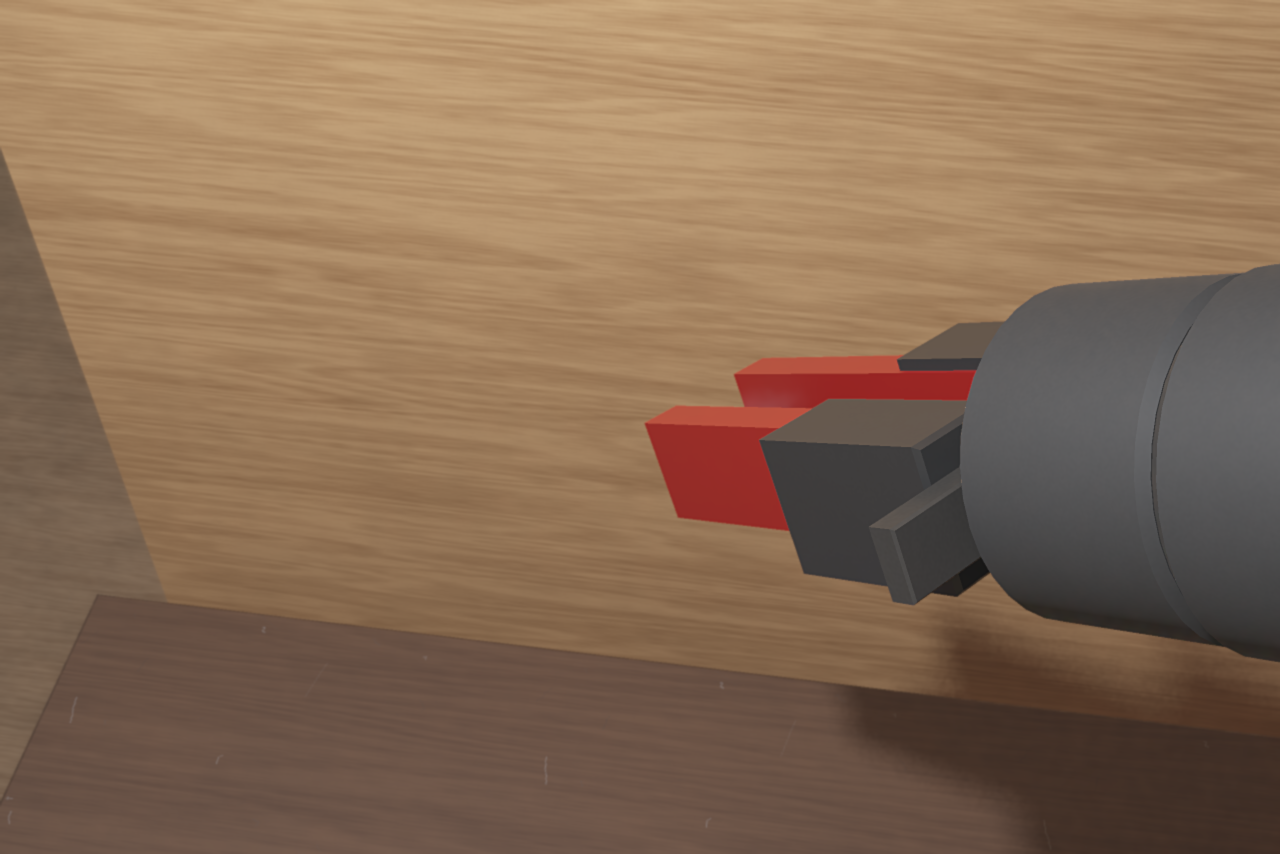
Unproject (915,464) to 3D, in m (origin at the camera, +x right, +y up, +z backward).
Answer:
(0.048, -0.006, -0.269)

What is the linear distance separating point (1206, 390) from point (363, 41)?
1.038ft

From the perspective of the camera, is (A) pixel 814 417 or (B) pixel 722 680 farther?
(B) pixel 722 680

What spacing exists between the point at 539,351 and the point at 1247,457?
36.3cm

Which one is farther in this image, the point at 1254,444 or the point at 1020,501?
the point at 1020,501

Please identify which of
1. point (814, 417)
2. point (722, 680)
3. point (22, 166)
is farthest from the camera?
point (722, 680)

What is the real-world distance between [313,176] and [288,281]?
0.051 m

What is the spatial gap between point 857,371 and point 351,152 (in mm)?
233

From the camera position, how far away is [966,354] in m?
0.309

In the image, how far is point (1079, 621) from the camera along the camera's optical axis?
0.268 meters

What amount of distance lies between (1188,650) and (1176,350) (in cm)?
43.2

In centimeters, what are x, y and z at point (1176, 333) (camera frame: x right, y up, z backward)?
(8.2, 1.4, -23.8)

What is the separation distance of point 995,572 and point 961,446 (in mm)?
23

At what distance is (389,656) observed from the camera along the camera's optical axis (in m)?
0.591

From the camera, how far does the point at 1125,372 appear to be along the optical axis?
9.43 inches

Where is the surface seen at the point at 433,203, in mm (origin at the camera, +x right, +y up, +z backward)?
(-68, 74, -514)

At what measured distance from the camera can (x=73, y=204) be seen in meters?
0.538

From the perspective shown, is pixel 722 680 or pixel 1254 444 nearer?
pixel 1254 444

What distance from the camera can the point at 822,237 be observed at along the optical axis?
1.646ft

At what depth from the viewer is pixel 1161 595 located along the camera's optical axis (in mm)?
240

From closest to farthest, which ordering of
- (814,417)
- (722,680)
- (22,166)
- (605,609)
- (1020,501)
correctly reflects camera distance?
(1020,501)
(814,417)
(22,166)
(722,680)
(605,609)

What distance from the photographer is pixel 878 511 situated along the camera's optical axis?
283 millimetres

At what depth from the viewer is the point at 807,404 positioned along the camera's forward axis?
0.350m
